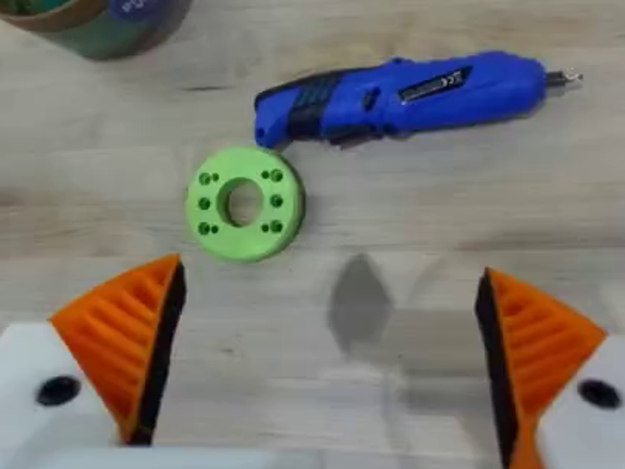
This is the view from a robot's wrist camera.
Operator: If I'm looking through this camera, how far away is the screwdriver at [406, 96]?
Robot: About 38.3 centimeters from the camera.
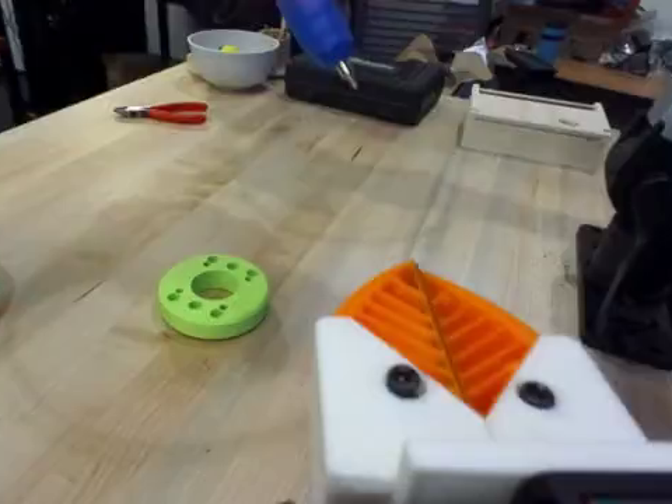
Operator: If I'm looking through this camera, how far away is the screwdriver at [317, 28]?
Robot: About 42.2 centimeters from the camera.
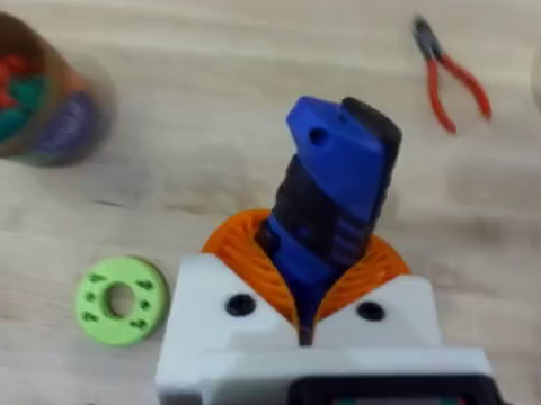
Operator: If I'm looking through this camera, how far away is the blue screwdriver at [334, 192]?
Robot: About 14.5 centimeters from the camera.
